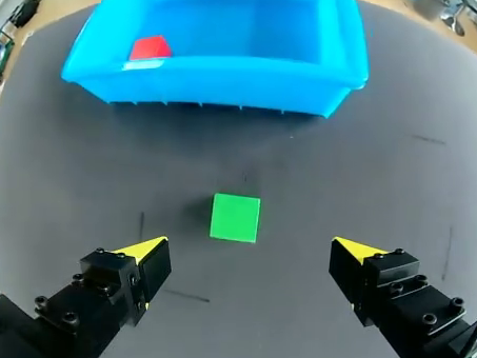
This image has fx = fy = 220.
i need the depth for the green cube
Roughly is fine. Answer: around 6 in
